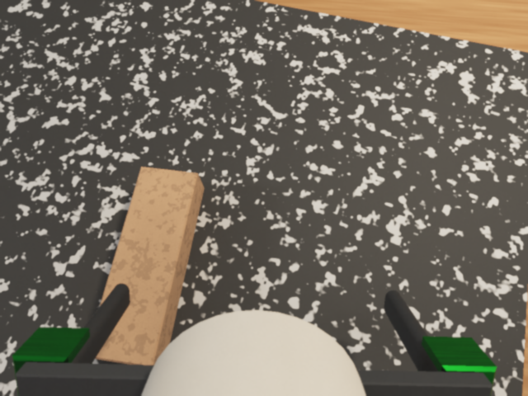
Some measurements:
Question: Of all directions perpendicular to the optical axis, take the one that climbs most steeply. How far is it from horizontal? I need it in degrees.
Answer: 23

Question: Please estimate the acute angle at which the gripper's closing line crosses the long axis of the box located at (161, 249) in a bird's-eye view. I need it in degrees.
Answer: 83

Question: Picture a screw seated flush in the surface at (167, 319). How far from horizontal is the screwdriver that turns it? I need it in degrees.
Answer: 1

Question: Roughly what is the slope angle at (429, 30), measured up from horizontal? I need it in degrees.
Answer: 3

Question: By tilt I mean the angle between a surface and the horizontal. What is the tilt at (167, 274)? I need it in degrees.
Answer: 0

